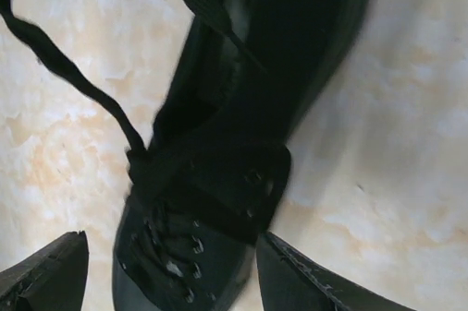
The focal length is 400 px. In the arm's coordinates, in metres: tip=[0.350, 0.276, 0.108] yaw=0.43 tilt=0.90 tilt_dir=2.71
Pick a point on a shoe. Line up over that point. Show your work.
Shoe: at (262, 52)
Where the gripper would land: (237, 209)
Error right in the picture ≈ 0.011 m
Error up in the picture ≈ 0.070 m
Picture right, in the arm's axes = (cos(yaw), sin(yaw)) = (cos(0.43), sin(0.43)) = (0.909, 0.417)
Picture up, in the arm's axes = (-sin(yaw), cos(yaw)) = (-0.417, 0.909)
Move = error right × picture right + error up × picture up = 0.011 × (0.909, 0.417) + 0.070 × (-0.417, 0.909) = (-0.019, 0.068) m
New position = tip + move = (0.350, 0.276) + (-0.019, 0.068) = (0.331, 0.344) m
Distance to move = √((-0.019)² + 0.068²) = 0.071 m
Lined up to begin with (within 0.02 m)? 0.071 ≥ 0.02, so no
